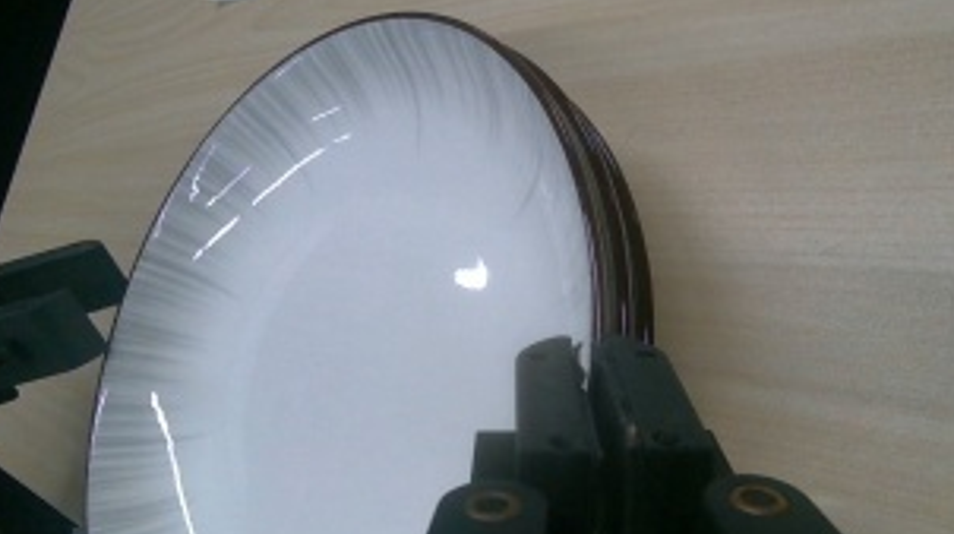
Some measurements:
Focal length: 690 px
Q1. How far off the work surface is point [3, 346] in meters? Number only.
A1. 0.076

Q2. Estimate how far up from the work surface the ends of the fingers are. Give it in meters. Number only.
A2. 0.053

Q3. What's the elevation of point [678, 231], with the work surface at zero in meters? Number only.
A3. 0.000

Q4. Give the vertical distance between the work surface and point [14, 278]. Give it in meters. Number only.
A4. 0.069

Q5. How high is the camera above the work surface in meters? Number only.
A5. 0.148

